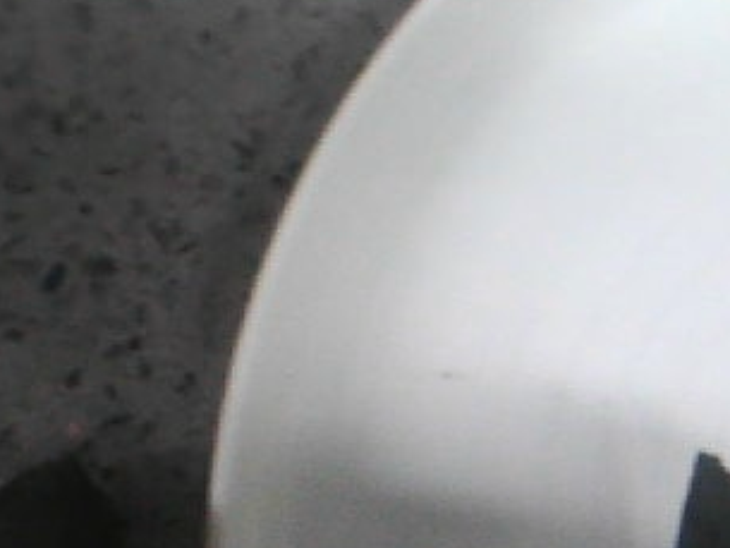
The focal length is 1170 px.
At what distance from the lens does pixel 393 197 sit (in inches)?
5.16

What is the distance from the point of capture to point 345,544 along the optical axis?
13.4 centimetres

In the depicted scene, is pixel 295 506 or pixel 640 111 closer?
pixel 295 506

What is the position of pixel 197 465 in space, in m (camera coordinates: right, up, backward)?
(-0.020, -0.022, -0.138)

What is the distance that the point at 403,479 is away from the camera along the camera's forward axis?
0.455 ft

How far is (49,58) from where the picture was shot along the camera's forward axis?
0.142 meters

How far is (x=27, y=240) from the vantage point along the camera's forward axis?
0.138m

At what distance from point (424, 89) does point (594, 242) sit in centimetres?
3.3

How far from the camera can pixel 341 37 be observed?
0.150 m

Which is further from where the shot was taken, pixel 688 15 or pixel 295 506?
pixel 688 15

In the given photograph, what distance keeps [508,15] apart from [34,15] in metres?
0.056

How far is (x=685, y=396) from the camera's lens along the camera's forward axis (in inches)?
5.90

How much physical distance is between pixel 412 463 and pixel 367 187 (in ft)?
0.112

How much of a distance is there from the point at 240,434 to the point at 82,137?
43 mm

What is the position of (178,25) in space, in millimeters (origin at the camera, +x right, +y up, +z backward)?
(-23, 31, -145)

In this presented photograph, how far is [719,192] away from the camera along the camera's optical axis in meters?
0.154

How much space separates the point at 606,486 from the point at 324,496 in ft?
0.124

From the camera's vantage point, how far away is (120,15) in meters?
0.144

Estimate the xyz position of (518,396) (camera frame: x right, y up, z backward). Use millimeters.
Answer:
(19, -15, -145)
